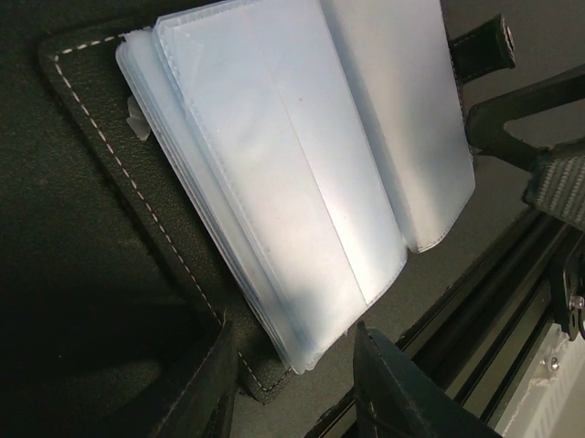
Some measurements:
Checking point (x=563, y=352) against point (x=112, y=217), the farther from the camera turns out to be point (x=563, y=352).
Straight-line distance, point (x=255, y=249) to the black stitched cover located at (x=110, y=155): 1.5 inches.
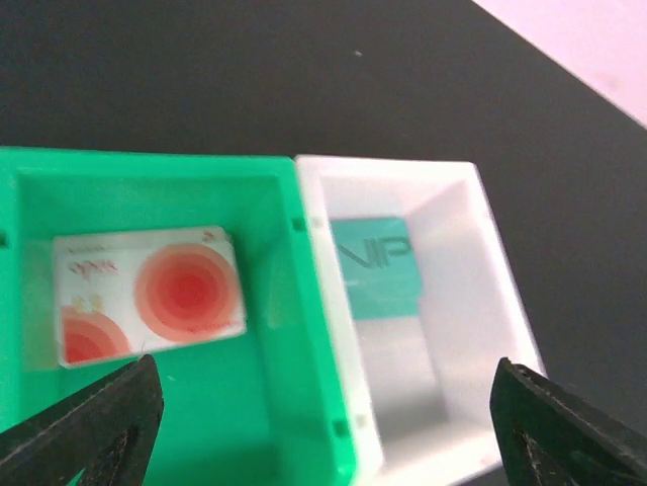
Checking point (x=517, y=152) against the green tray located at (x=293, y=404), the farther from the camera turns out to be point (x=517, y=152).
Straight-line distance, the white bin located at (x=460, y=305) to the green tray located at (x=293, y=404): 4.9 inches.
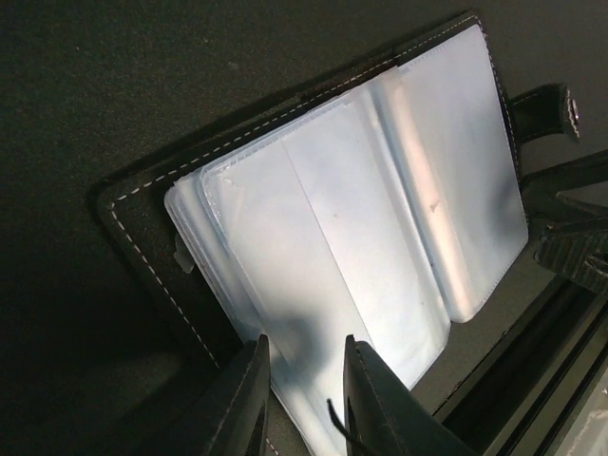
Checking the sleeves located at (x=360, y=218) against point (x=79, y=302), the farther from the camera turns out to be the sleeves located at (x=360, y=218).
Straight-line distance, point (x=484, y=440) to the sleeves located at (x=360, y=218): 5.7 inches.
